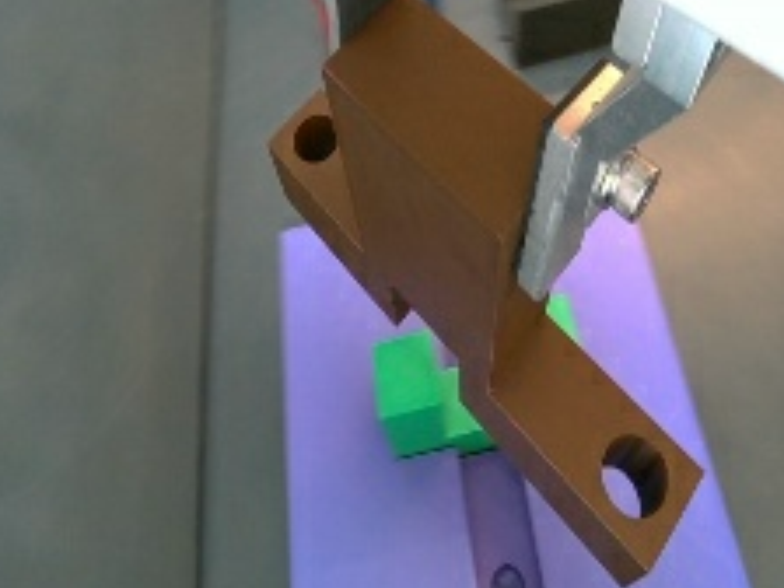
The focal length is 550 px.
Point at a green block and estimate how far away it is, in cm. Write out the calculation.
Pixel: (411, 390)
Endpoints: (376, 403), (444, 386)
Span in pixels = √((444 - 376)² + (403 - 386)²) = 70 px
Real span ≈ 3.4 cm
Depth = focal length × real span / span in pixels = 550 × 3.4 / 70 = 26.7 cm
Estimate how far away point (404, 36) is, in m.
0.156
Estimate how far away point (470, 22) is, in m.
0.504
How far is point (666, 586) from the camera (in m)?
0.270
